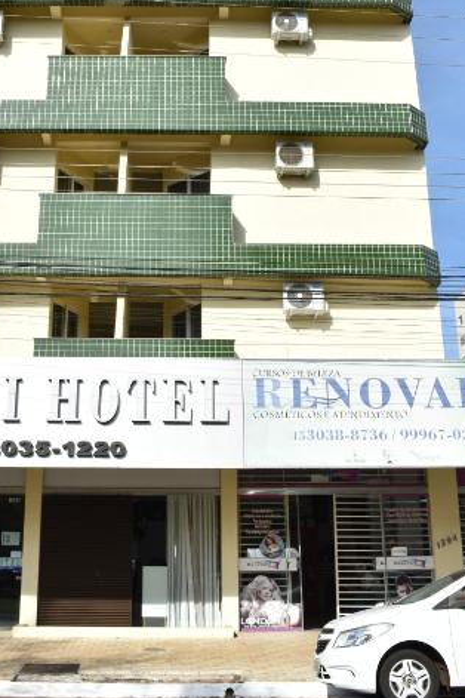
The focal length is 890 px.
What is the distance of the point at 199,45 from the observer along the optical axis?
66.0 ft

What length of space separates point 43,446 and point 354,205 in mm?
8200

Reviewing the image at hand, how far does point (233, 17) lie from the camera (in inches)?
757

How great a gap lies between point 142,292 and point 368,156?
569cm

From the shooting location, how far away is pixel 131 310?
762 inches

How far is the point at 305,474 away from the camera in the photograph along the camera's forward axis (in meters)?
17.1

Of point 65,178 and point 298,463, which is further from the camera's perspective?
point 65,178

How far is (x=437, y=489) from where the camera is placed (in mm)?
17562

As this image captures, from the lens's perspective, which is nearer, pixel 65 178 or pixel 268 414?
pixel 268 414

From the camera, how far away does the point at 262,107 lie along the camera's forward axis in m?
18.2

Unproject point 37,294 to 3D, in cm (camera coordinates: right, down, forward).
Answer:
(-393, -110, 1764)

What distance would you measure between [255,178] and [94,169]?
374 centimetres

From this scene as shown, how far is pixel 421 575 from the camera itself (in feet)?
56.9

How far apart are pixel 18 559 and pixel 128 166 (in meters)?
8.39

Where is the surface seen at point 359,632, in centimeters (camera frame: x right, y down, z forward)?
(137, 308, 1007)

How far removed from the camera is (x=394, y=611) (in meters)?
10.0

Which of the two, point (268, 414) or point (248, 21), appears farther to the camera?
point (248, 21)

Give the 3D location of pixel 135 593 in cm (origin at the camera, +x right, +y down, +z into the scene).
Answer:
(-181, 452, 1677)

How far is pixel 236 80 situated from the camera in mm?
18898

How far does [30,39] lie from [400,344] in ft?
33.8

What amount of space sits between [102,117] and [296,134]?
160 inches
